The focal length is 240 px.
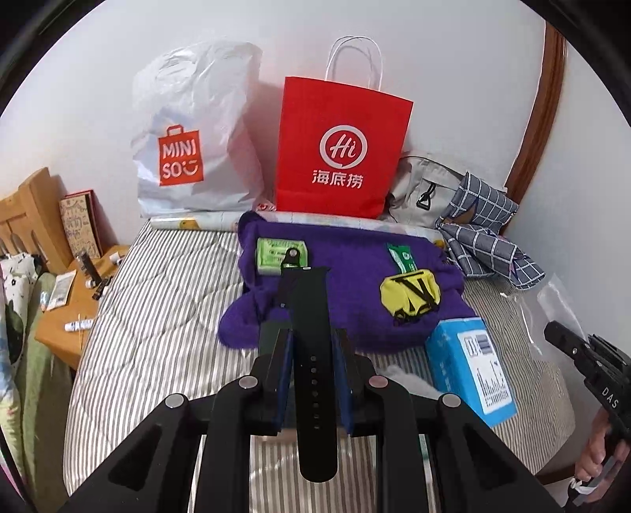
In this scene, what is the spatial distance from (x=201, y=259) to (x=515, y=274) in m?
0.633

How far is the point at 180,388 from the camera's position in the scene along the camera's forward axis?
9.01 inches

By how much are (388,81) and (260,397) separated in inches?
22.82

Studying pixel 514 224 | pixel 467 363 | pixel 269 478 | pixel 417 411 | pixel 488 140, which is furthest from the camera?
pixel 514 224

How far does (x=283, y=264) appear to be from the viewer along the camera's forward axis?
34.9 centimetres

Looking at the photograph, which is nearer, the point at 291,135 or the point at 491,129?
the point at 291,135

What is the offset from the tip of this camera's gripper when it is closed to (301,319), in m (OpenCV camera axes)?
(-0.006, -0.010, 0.000)

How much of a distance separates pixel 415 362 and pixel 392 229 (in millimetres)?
252

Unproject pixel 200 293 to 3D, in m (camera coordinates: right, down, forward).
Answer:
(-0.162, 0.027, 0.326)

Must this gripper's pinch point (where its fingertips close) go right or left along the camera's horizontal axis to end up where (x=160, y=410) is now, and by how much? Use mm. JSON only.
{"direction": "left", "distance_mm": 50}

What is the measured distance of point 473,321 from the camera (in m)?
0.282

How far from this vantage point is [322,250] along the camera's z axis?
412mm

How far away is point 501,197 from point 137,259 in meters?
0.783

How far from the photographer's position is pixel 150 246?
37.1 centimetres

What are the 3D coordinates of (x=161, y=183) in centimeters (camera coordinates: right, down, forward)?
(-25.9, -15.7, 34.0)

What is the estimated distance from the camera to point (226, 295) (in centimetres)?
33.1

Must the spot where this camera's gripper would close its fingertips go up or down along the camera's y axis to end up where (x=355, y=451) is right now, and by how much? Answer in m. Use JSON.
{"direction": "down", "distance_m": 0.159}

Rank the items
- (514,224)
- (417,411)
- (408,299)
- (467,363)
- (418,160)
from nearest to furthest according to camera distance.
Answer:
(417,411)
(467,363)
(408,299)
(418,160)
(514,224)

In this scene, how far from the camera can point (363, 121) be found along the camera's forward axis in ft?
1.147

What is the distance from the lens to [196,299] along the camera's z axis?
319 mm

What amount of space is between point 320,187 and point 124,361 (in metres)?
0.436

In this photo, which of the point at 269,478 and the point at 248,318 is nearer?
the point at 269,478

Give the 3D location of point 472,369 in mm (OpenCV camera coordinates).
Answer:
(194, 114, 229)

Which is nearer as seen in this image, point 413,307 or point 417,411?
point 417,411

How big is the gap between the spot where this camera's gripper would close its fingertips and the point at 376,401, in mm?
63

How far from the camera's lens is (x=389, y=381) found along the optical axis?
0.078m

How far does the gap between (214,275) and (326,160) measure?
275 mm
